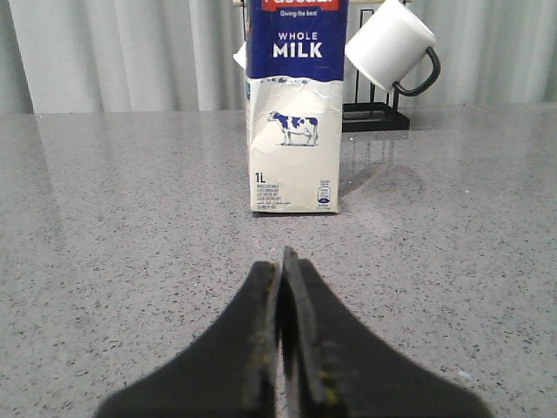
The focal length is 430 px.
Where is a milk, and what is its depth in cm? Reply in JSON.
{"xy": [297, 39], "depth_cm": 30.4}
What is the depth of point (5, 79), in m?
0.739
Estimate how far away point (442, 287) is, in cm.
26.0
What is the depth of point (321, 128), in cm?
32.4
